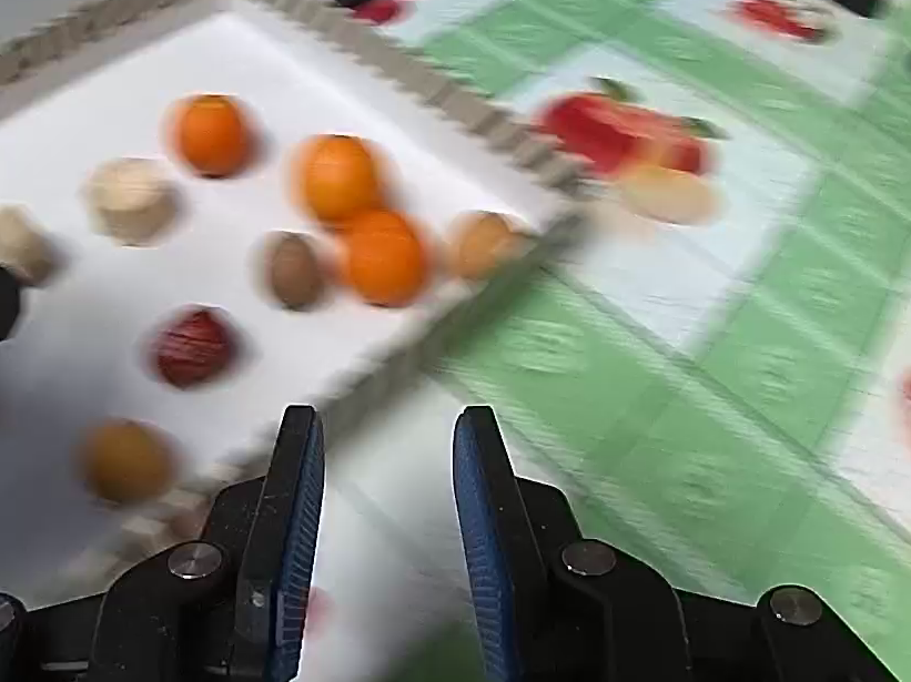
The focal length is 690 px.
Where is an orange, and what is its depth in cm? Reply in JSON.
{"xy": [336, 186], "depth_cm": 22.4}
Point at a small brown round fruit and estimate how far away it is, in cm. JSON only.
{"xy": [127, 462], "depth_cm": 17.3}
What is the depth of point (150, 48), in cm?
32.1
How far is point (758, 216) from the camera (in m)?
0.250
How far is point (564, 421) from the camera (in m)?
0.199
